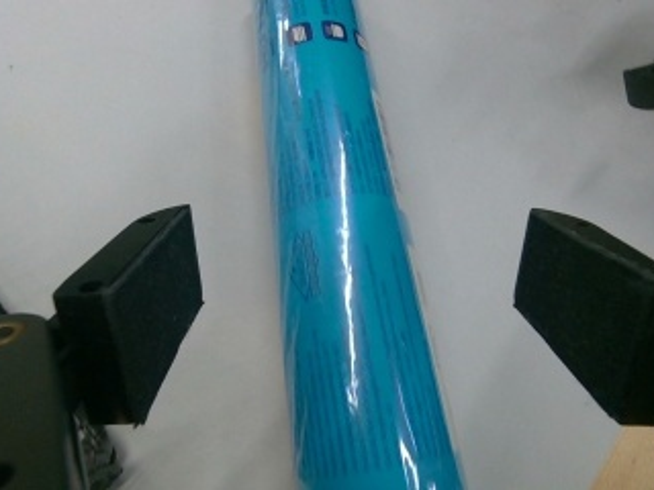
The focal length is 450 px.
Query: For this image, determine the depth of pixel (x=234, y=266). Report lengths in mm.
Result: Depth: 216 millimetres.
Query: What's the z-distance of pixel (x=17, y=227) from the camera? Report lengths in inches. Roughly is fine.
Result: The camera is 9 inches from pixel (x=17, y=227).
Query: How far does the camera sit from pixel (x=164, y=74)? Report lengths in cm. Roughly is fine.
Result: Approximately 26 centimetres.
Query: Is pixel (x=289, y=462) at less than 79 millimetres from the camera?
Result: no
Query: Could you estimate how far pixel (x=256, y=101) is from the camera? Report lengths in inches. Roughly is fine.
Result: About 10 inches.
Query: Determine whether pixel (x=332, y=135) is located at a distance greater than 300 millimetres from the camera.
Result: no
